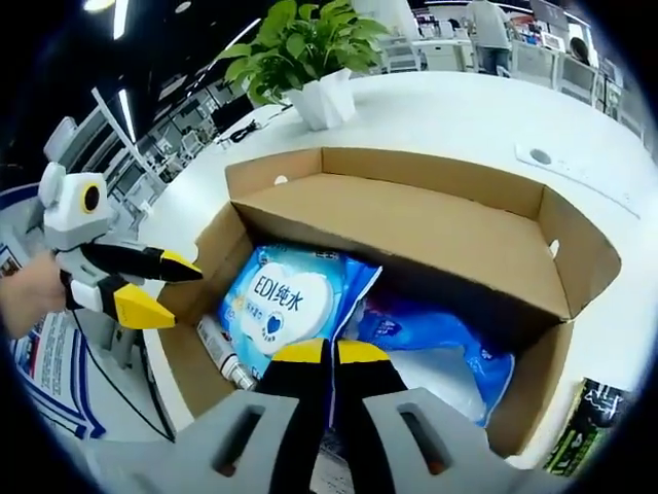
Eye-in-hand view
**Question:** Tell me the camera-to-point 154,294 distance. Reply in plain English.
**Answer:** Its depth is about 36.0 centimeters.

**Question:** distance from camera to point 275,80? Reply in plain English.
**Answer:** Close to 36.4 centimeters.

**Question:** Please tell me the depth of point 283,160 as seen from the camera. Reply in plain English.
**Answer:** Around 26.2 centimeters.

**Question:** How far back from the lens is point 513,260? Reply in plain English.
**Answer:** It's 8.9 centimeters away.

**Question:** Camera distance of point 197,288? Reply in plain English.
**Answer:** Somewhere near 20.8 centimeters.

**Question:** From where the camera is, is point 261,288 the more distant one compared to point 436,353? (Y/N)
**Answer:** Y

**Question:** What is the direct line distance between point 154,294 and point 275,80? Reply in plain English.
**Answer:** Around 54.5 centimeters, point to point.

